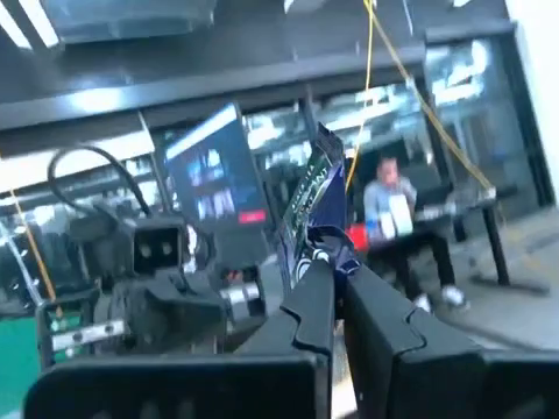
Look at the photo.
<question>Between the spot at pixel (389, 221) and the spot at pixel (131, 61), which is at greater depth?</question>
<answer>spot at pixel (131, 61)</answer>
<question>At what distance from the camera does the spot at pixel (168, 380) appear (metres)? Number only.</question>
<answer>0.04</answer>
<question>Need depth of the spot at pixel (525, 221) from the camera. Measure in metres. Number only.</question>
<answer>3.66</answer>
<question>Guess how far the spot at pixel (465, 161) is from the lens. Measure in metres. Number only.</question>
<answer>3.64</answer>
